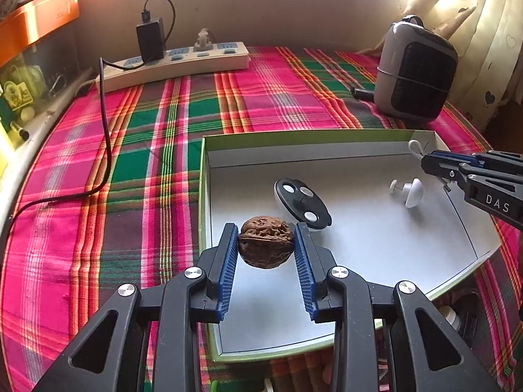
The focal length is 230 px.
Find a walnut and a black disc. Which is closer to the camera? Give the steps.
Walnut: at (266, 246), depth: about 10.5 cm
Black disc: at (302, 203), depth: about 14.5 cm
Comparison: 10.5 < 14.5
Answer: walnut
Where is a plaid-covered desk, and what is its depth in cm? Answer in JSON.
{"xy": [126, 150], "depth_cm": 19.7}
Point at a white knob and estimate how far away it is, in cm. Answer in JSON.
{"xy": [410, 192], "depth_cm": 15.9}
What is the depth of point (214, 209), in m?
0.161
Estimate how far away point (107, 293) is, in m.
0.110
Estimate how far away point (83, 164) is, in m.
0.180
